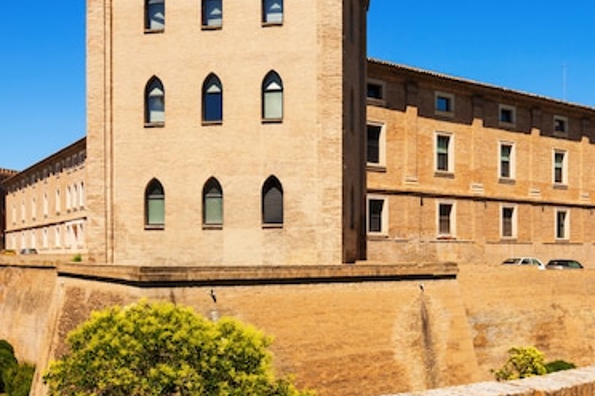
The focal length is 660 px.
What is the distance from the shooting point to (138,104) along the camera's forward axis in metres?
22.1

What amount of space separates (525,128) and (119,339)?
3331 cm

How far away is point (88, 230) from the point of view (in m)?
22.5

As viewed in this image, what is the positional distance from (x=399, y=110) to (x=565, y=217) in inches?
600

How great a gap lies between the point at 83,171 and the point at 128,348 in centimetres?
3954

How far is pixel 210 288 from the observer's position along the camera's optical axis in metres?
17.2

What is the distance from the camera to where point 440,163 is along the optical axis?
3737 centimetres

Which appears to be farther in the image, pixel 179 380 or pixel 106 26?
pixel 106 26

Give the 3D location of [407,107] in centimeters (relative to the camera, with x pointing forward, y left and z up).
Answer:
(3583, -602, 497)

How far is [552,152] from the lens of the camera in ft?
138

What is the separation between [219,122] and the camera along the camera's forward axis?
21.3m

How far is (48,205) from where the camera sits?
63479 mm

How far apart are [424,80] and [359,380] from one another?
74.0 feet

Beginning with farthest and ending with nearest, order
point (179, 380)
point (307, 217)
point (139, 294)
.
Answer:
point (307, 217)
point (139, 294)
point (179, 380)

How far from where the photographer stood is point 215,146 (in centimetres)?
2130

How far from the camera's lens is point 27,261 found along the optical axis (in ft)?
106

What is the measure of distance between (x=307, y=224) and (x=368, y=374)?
5.02 metres

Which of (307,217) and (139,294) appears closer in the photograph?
(139,294)

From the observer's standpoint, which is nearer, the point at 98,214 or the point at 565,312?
the point at 98,214

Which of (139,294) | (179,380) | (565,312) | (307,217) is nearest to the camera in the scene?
(179,380)

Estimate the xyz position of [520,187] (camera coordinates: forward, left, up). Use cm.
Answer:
(4025, -1396, 65)

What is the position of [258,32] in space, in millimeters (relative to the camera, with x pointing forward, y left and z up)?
(21208, 1223, 5275)

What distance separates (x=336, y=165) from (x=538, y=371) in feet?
33.3
